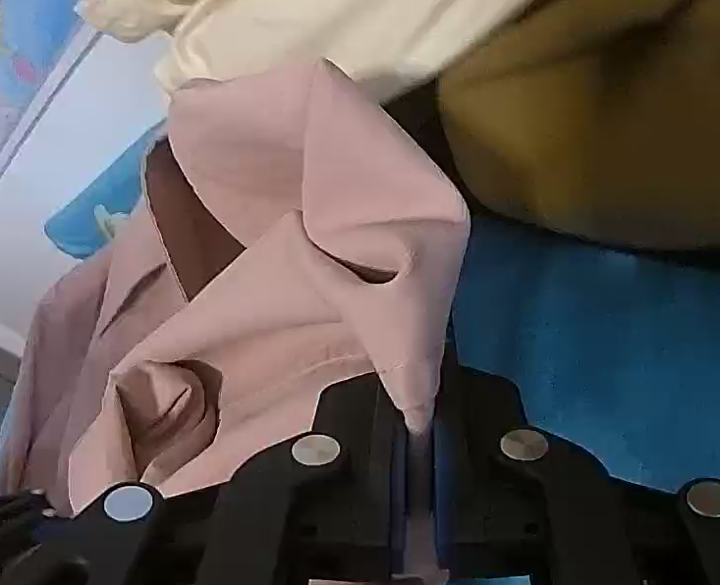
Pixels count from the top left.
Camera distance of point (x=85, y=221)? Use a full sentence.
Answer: Point (x=85, y=221) has a depth from the camera of 64.6 centimeters.
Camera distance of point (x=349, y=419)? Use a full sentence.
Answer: Point (x=349, y=419) has a depth from the camera of 9.2 centimeters.
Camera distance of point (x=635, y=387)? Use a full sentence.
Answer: Point (x=635, y=387) has a depth from the camera of 13.1 centimeters.
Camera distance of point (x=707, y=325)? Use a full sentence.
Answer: Point (x=707, y=325) has a depth from the camera of 12.2 centimeters.
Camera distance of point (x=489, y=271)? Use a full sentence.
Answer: Point (x=489, y=271) has a depth from the camera of 18.3 centimeters.
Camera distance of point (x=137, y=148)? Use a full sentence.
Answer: Point (x=137, y=148) has a depth from the camera of 49.7 centimeters.
